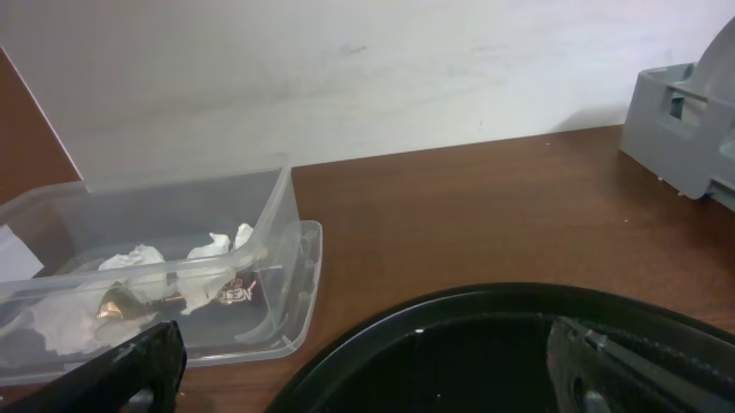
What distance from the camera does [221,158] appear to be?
636 mm

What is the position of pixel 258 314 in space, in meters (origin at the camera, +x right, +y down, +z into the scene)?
(-0.088, 0.086, 0.298)

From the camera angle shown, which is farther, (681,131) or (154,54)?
(154,54)

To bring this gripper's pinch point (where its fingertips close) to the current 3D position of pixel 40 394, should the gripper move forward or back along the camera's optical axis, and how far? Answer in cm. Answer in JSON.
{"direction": "back", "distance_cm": 3.5}

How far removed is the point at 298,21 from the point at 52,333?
459 millimetres

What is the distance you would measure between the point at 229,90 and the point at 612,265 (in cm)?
55.3

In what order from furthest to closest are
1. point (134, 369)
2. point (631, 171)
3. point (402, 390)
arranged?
point (631, 171) > point (402, 390) > point (134, 369)

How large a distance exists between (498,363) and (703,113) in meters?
0.378

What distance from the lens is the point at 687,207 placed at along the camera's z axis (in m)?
0.391

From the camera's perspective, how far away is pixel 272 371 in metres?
0.294

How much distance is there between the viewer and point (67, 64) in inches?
22.08

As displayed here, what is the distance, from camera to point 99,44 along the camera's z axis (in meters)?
0.545

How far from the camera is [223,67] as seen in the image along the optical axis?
1.836 feet

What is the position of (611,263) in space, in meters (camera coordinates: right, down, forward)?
(0.223, 0.051, 0.339)

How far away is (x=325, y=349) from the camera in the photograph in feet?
0.913

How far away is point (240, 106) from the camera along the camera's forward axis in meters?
0.590

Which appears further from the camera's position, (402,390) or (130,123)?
(130,123)

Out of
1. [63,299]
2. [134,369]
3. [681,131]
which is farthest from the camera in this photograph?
[681,131]

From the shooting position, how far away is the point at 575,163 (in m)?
0.507

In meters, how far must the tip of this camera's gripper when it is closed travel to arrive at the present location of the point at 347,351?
0.200

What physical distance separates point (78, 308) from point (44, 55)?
0.485m

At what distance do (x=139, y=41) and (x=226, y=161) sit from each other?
0.212m

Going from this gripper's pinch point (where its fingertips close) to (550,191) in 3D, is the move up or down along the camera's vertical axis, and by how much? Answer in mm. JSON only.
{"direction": "up", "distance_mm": 55}

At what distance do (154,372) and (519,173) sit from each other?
50.0 cm

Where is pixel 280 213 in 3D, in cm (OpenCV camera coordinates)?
(-7.7, 0.5, 32.7)

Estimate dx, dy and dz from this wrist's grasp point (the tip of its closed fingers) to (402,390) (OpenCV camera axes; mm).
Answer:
(24, 94, 164)

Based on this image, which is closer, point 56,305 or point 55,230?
point 56,305
